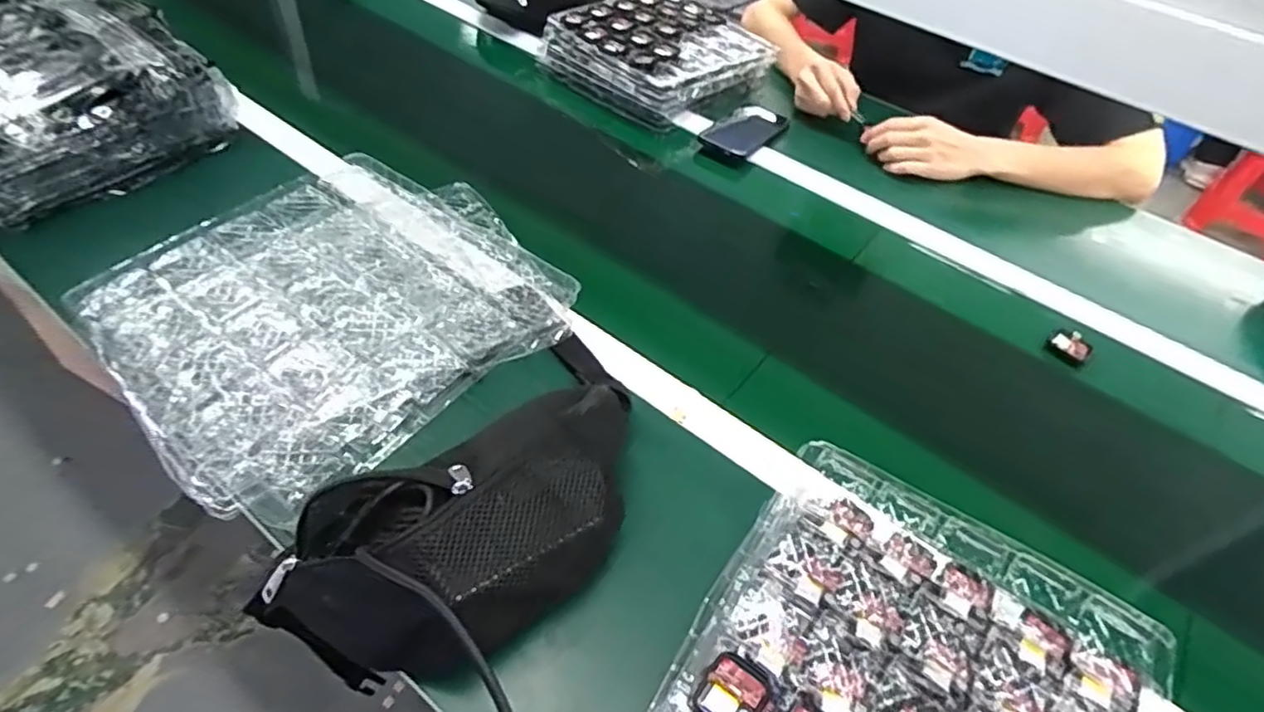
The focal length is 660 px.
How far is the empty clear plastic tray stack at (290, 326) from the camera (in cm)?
61.5
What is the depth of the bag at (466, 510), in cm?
47.2
